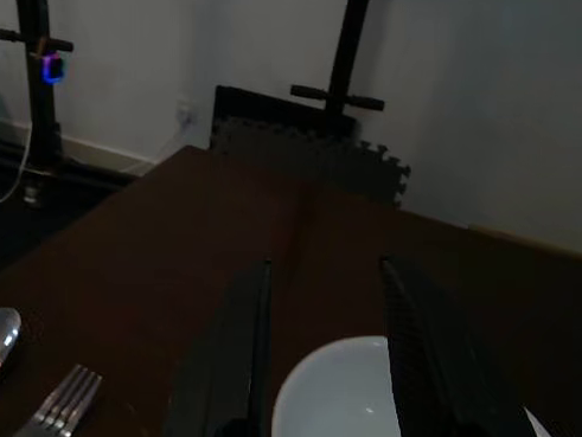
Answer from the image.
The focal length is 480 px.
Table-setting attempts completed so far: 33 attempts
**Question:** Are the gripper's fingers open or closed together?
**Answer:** Open, with a gap between them

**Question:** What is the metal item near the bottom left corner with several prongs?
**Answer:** It is a fork.

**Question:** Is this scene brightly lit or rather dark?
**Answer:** Rather dark

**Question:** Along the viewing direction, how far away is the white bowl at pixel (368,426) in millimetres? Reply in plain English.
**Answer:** 280 millimetres, roughly.

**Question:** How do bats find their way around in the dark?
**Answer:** Many bats use echolocation, making high-pitched calls and listening for the echoes.

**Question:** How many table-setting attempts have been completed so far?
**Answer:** 33 attempts

